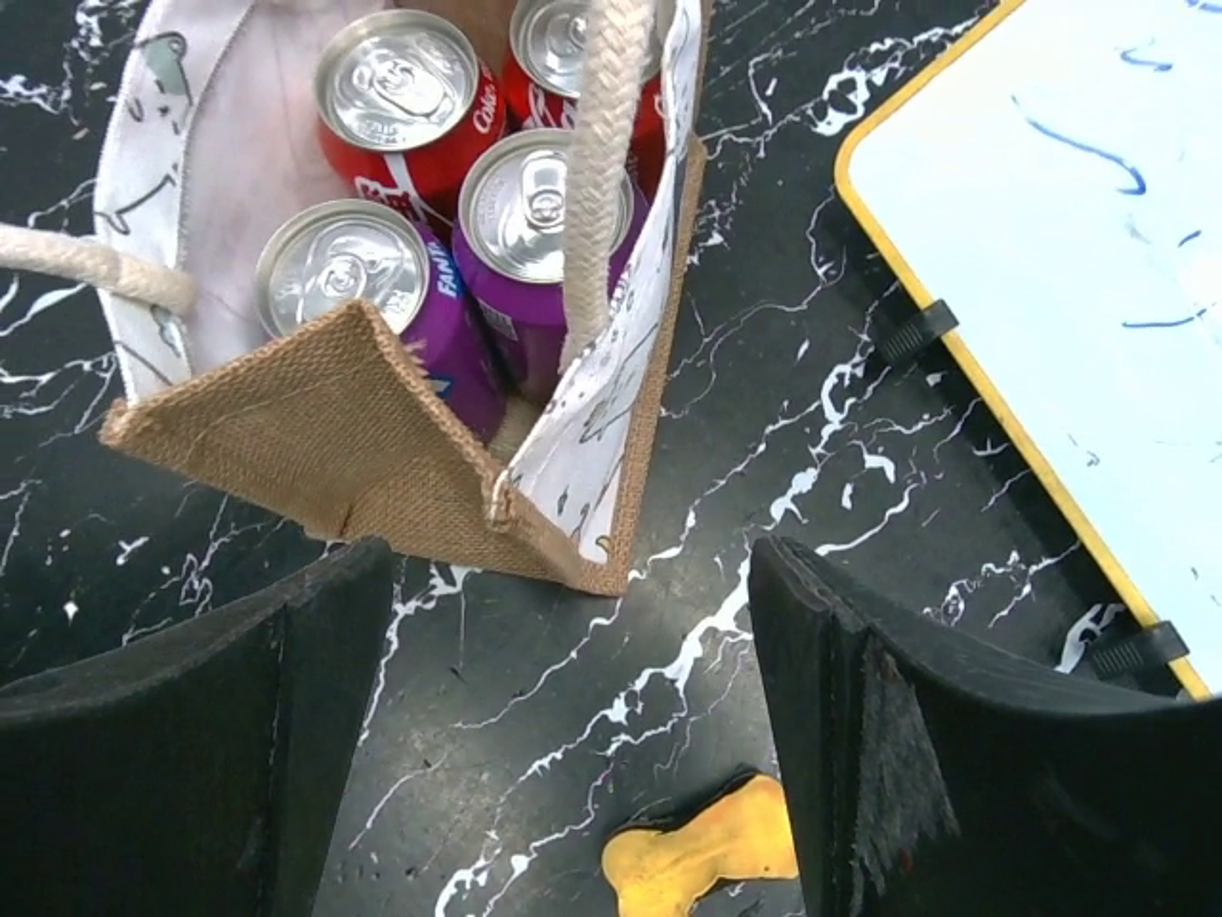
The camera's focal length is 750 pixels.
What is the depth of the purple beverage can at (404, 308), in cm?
24.4
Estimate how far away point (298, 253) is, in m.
0.23
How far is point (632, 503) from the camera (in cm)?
32.1
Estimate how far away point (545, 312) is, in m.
0.23
